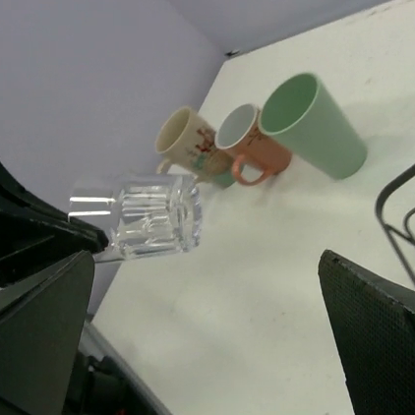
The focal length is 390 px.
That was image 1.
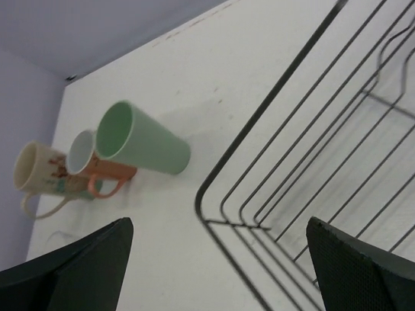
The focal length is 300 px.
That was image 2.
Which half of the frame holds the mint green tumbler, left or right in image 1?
right
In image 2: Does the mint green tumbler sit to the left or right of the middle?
left
